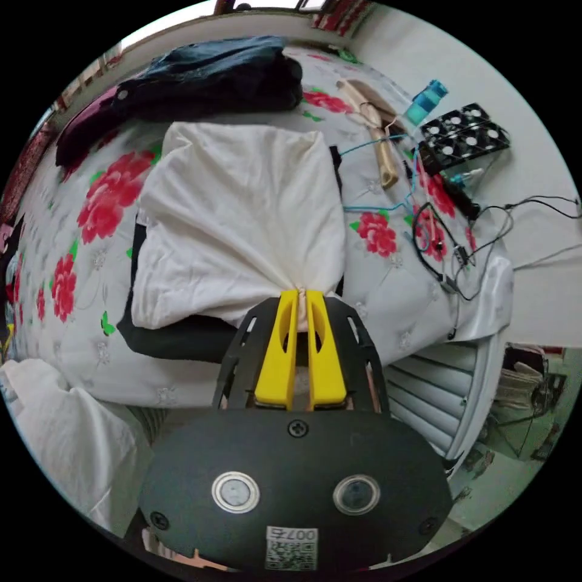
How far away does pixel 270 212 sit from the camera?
0.667 feet

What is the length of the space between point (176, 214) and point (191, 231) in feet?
0.096

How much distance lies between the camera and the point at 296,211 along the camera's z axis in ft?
0.702

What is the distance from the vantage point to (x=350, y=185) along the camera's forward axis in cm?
27.5

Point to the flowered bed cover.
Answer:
[91,206]

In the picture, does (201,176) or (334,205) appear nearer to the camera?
(201,176)

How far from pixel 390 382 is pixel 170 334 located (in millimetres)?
1251

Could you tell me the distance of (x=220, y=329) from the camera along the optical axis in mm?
188

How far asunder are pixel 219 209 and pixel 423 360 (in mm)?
1047

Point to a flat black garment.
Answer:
(176, 341)

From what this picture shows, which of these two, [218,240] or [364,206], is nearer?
[218,240]

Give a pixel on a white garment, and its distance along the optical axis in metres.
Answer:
(242, 211), 0.195 metres

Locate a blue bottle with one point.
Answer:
(424,102)

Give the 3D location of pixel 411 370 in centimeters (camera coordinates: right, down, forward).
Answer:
(69.1, 42.9, 78.6)

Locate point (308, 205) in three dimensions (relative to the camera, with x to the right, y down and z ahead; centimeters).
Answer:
(2.3, -12.6, 21.7)

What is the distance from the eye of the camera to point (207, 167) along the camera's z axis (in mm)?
167

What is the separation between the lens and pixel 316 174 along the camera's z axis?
0.216m

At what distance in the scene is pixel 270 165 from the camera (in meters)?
0.196

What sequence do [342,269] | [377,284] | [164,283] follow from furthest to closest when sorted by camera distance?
[377,284], [342,269], [164,283]

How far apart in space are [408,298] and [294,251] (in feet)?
0.819

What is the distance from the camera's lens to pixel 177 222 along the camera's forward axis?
17.2cm
